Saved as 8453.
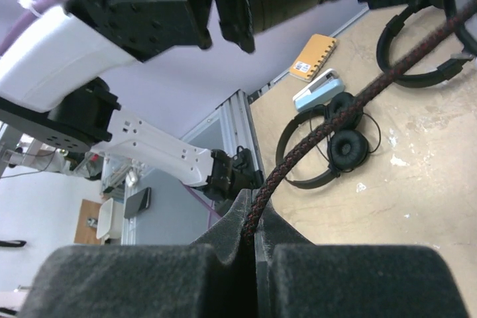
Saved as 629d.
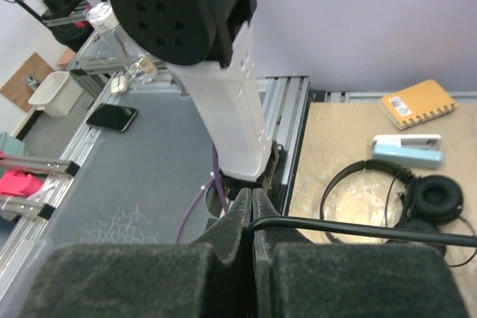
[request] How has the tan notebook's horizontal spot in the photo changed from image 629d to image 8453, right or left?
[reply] left
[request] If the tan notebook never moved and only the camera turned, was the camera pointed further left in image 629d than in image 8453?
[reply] yes
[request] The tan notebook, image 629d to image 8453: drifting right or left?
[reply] left
